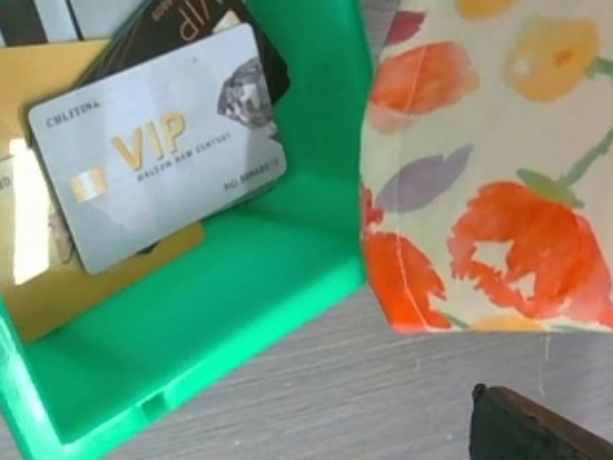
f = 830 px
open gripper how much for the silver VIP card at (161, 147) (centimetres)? 5.3
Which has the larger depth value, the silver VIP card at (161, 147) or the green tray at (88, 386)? silver VIP card
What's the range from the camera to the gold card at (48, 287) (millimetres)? 253
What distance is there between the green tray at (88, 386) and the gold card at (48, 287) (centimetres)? 4.4
